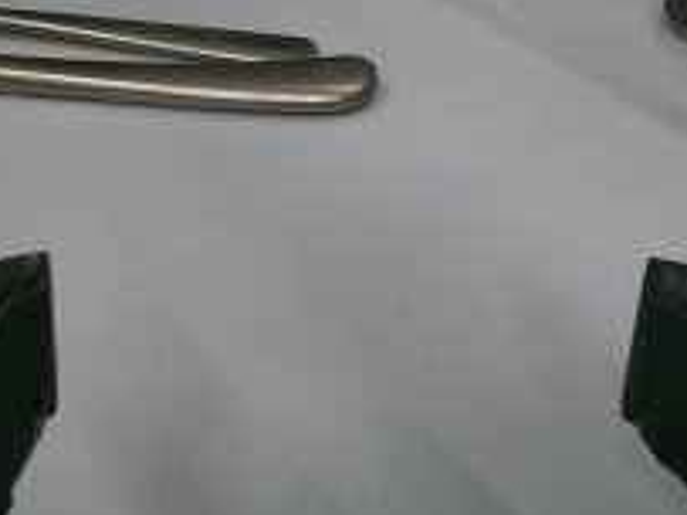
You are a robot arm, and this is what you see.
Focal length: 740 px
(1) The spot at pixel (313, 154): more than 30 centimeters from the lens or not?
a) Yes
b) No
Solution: b
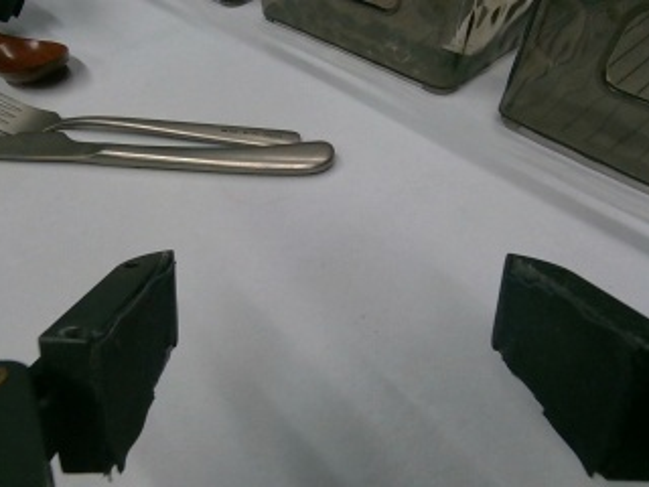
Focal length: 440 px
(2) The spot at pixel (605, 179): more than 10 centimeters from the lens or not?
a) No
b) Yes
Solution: b
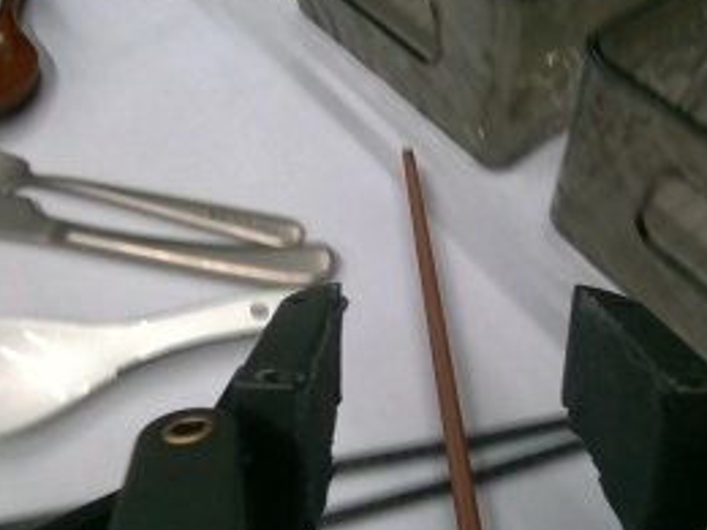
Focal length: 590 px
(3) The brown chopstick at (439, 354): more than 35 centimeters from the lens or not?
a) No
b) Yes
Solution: a
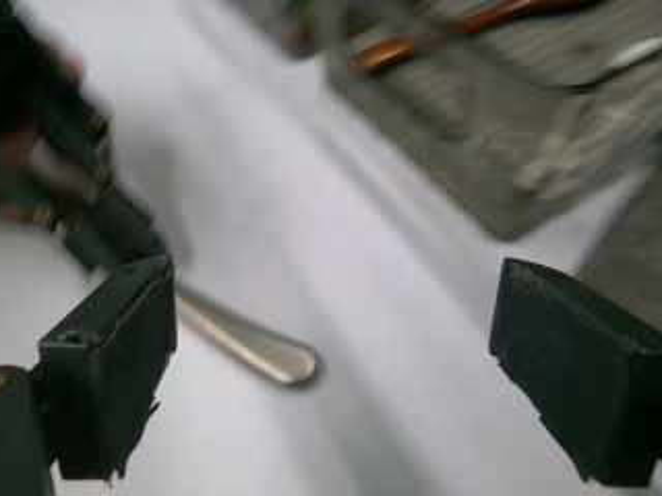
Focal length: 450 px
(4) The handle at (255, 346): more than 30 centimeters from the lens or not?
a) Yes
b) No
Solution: b
